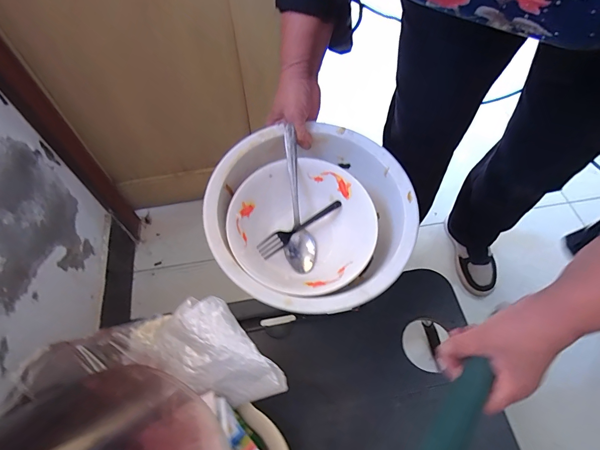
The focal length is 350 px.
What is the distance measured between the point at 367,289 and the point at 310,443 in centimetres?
28.5

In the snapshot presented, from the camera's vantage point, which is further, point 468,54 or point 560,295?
point 468,54

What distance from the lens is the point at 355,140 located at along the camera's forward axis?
422 millimetres

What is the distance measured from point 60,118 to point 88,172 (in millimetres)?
119

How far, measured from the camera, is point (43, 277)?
555 millimetres

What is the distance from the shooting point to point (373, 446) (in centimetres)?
47.3

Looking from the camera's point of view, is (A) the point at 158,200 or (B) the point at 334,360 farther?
(A) the point at 158,200

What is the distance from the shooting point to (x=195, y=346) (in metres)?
0.366

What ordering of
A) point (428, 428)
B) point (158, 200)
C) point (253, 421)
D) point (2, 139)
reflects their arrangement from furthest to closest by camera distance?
point (158, 200), point (2, 139), point (428, 428), point (253, 421)

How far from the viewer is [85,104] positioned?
2.343 feet

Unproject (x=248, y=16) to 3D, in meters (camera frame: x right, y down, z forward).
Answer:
(-0.087, -0.351, 0.591)

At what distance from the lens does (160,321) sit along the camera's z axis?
435mm

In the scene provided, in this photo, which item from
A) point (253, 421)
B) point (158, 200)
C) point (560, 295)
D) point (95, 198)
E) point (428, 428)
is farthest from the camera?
point (158, 200)

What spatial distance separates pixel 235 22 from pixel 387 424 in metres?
0.672

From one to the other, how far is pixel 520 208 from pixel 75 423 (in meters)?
0.774

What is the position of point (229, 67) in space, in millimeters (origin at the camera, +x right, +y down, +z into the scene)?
(-133, -298, 661)

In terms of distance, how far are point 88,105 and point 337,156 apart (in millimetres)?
571

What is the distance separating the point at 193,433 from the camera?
1.089ft

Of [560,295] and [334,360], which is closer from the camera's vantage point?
[560,295]

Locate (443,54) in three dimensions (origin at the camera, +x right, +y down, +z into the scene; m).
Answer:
(0.209, -0.248, 0.511)

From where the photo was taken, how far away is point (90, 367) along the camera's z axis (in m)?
0.382

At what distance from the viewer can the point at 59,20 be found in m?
0.568

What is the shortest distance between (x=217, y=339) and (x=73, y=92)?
0.624 meters
